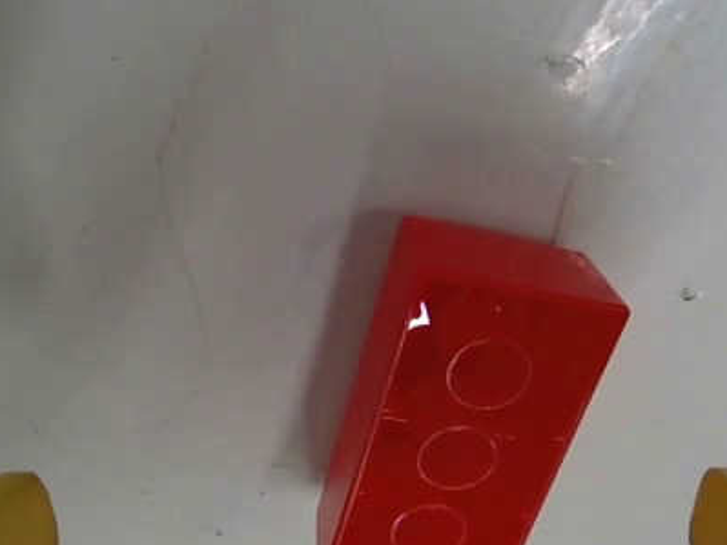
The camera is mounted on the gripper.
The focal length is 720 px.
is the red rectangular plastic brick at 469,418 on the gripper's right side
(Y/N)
Y

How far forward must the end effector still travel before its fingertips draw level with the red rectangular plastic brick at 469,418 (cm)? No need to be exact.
2

